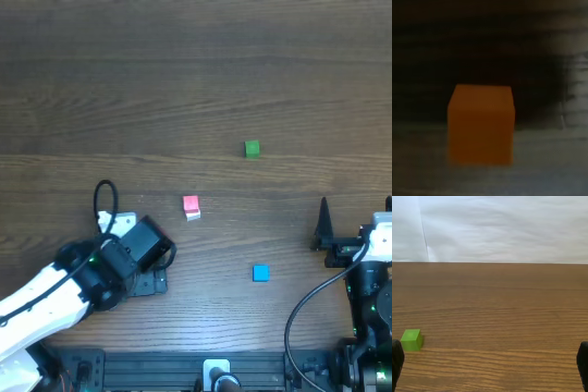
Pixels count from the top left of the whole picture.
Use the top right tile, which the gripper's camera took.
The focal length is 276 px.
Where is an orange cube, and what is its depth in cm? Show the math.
Position in the image: (481, 123)
Opposite edges: (447, 124), (514, 124)
Apparent size = 514 - 447 = 67 px
Real size ≈ 2.5 cm
Distance from the camera = focal length × real size / apparent size = 276 × 2.5 / 67 = 10.3 cm
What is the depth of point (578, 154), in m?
0.141
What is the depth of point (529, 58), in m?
0.127
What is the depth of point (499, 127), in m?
0.103
